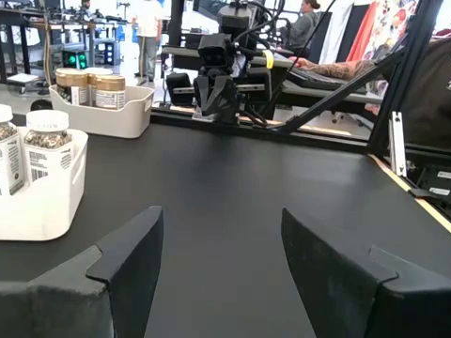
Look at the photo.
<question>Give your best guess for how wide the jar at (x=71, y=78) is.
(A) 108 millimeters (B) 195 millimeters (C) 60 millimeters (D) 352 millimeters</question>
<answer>(C)</answer>
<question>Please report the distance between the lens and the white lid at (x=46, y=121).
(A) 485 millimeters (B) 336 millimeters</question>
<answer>(B)</answer>
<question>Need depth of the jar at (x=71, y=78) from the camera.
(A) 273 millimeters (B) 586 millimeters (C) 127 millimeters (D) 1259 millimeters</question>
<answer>(B)</answer>
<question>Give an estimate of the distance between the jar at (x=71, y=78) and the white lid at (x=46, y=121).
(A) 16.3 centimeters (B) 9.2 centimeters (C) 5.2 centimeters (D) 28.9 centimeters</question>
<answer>(D)</answer>
